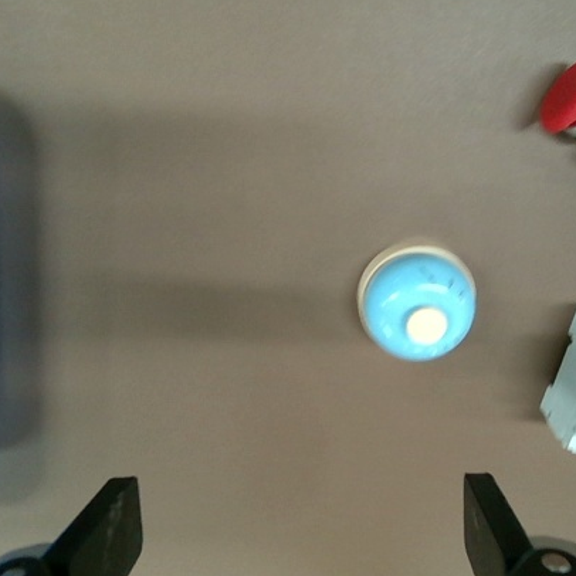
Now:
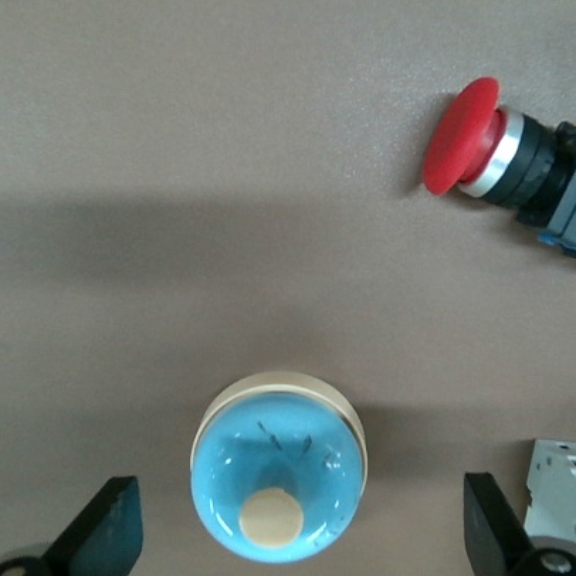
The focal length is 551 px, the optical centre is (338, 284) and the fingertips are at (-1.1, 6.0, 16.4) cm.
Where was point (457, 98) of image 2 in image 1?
[572, 67]
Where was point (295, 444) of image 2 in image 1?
[443, 284]
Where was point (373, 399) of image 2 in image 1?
[480, 264]
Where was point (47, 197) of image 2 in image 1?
[279, 111]
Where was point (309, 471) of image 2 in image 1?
[450, 301]
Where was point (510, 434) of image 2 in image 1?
[563, 297]
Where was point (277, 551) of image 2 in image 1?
[426, 348]
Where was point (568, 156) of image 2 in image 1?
out of view
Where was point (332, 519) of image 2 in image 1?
[459, 332]
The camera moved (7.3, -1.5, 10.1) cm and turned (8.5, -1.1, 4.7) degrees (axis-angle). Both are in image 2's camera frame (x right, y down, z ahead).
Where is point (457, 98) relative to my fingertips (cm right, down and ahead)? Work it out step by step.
In image 1: (572, 67)
Lens distortion: small
Corrected for the turn = (572, 67) rotated by (-8.5, 1.1, -4.7) degrees = (558, 138)
Disparity in x = 558 − 457 = 101 px
Pixels from centre = 558 − 338 = 220 px
Depth = (focal length × move right − pixels from centre × move ahead) / disparity = (551 × 7.3 − 220 × 10.1) / 101 = (4022.3 − 2222) / 101 = 1800.3 / 101 = 17.8 cm
Right of the camera = (x − centre x) × depth / focal length = (457 − 338) × 17.8 / 551 = 3.8 cm
Down from the camera = (y − centre y) × depth / focal length = (98 − 284) × 17.8 / 551 = -6.0 cm
From the fingertips = (right, down, depth) − fingertips = (3.8, -6.0, 17.8) − (-1.1, 6.0, 16.4) = (4.9, -12.0, 1.4) cm
Between the fingers? no
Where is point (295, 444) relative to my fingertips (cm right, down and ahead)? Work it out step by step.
In image 1: (443, 284)
Lens distortion: small
Corrected for the turn = (443, 284) rotated by (-8.5, 1.1, -4.7) degrees = (458, 357)
Disparity in x = 458 − 295 = 163 px
Pixels from centre = 458 − 338 = 120 px
Depth = (focal length × move right − pixels from centre × move ahead) / disparity = (551 × 7.3 − 120 × 10.1) / 163 = (4022.3 − 1212) / 163 = 2810.3 / 163 = 17.2 cm
Right of the camera = (x − centre x) × depth / focal length = (295 − 338) × 17.2 / 551 = -1.3 cm
Down from the camera = (y − centre y) × depth / focal length = (444 − 284) × 17.2 / 551 = 5.0 cm
From the fingertips = (right, down, depth) − fingertips = (-1.3, 5.0, 17.2) − (-1.1, 6.0, 16.4) = (-0.2, -1.0, 0.8) cm
Between the fingers? maybe
